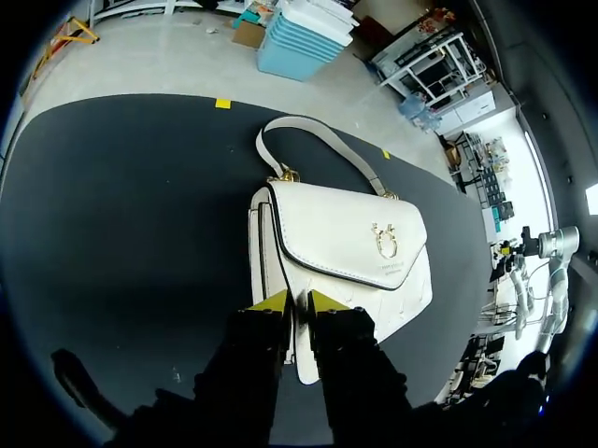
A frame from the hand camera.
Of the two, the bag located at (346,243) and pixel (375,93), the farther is pixel (375,93).
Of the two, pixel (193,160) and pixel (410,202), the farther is pixel (410,202).
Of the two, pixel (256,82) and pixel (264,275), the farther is pixel (256,82).
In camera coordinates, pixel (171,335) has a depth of 11.1 centimeters.
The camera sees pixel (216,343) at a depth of 12.8 centimeters.
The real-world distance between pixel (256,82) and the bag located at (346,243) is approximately 151.0 centimeters.
